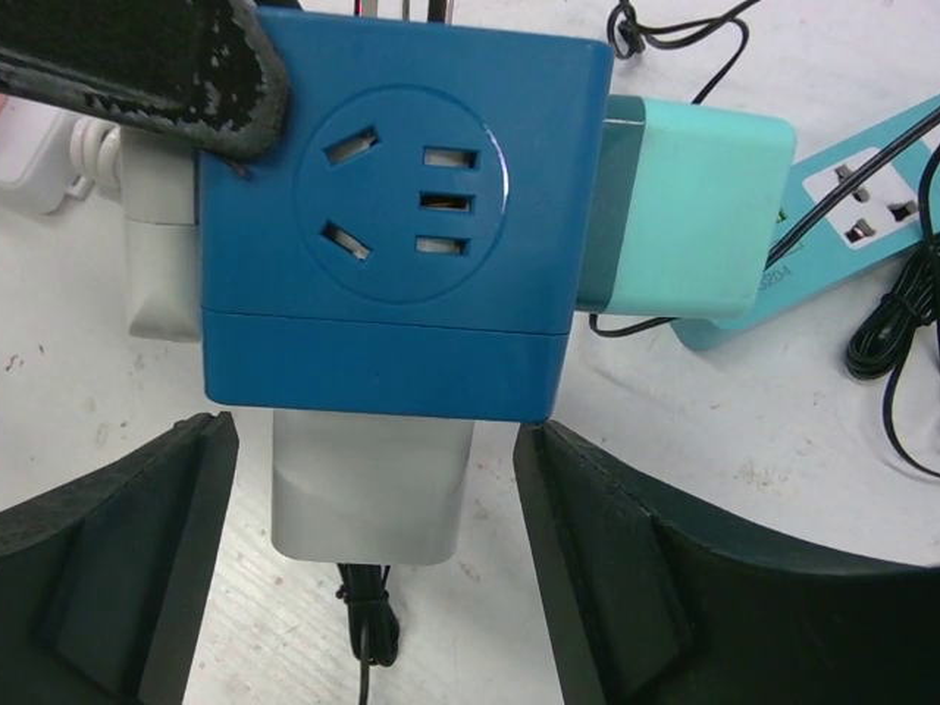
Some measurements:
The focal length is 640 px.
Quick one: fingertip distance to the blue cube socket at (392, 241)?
0.064 m
